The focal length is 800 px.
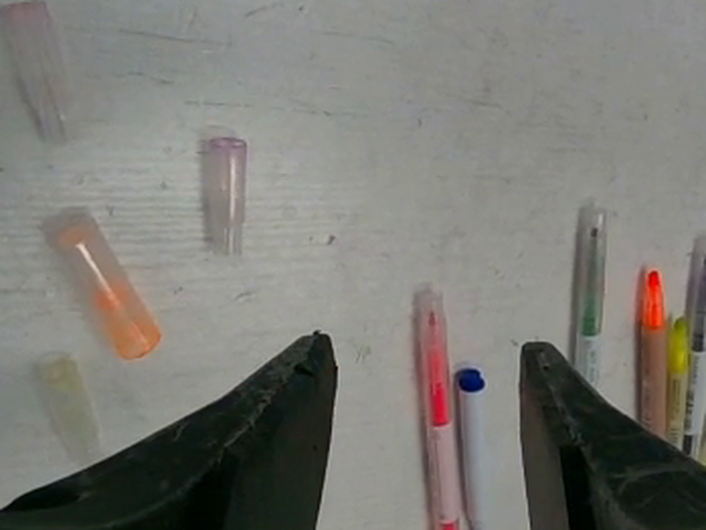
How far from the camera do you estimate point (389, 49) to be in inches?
9.31

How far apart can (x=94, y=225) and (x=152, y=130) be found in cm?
2.9

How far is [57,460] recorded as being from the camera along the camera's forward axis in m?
0.239

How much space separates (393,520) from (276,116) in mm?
167

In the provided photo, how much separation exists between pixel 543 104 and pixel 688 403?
7.19 inches

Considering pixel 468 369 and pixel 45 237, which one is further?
pixel 468 369

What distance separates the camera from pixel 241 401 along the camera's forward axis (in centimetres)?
11.2

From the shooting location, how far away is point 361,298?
0.265 meters

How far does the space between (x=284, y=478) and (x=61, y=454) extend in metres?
0.153

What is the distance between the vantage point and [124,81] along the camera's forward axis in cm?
20.9

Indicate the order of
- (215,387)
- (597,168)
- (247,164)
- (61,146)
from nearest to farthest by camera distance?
(61,146) < (247,164) < (215,387) < (597,168)

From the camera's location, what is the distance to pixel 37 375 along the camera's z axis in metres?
0.227

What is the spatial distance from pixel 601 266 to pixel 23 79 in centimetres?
20.9

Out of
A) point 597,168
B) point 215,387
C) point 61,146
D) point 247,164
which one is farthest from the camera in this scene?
point 597,168

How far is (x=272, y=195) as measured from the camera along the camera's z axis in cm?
23.7

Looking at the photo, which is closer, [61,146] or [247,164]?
[61,146]

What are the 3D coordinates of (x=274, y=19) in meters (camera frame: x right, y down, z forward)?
(-0.021, -0.066, 0.219)

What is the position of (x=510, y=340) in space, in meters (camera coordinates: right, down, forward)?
(0.061, 0.029, 0.303)

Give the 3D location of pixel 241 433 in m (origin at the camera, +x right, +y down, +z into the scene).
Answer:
(-0.013, 0.020, 0.098)

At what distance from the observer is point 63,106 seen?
0.672 feet

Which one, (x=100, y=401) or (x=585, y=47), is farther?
(x=585, y=47)

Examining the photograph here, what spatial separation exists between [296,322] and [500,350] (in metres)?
0.089

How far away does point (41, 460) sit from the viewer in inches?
9.30
